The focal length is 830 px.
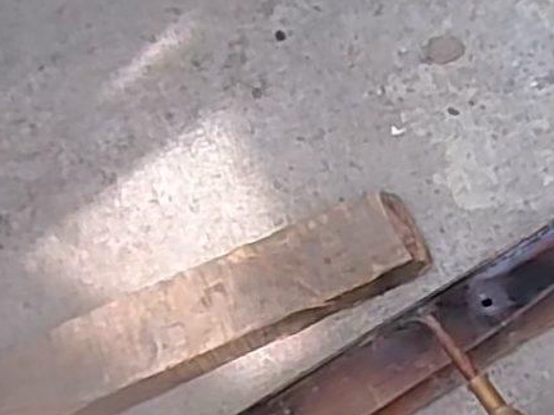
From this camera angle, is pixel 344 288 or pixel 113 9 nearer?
pixel 344 288

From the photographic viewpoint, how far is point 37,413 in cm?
62.1

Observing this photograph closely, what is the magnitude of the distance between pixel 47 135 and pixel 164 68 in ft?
0.396

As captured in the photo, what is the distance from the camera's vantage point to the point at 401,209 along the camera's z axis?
2.146 ft

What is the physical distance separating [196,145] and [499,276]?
299 mm

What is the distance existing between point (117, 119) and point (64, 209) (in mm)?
96

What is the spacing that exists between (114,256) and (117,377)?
0.415 ft

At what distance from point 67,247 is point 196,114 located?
0.527 feet

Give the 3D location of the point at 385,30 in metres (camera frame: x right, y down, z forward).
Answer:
(0.103, -0.168, 0.778)

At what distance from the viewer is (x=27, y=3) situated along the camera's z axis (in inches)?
34.18

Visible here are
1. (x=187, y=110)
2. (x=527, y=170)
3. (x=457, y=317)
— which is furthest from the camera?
(x=187, y=110)

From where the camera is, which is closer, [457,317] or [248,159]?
[457,317]

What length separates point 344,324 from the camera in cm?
65.0

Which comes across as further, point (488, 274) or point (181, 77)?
point (181, 77)

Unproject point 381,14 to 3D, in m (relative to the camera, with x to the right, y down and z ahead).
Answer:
(0.101, -0.185, 0.790)

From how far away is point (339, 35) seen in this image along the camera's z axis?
2.578 feet

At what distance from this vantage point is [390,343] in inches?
23.05

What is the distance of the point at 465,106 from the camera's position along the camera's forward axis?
72.2cm

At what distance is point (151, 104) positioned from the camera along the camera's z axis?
779mm

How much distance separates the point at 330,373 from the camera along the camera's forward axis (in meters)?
0.585

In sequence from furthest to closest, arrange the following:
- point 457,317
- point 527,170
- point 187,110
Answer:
point 187,110 > point 527,170 > point 457,317

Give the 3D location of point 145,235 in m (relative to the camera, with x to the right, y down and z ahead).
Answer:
(-0.109, 0.022, 0.716)

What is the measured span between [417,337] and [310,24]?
0.349 meters
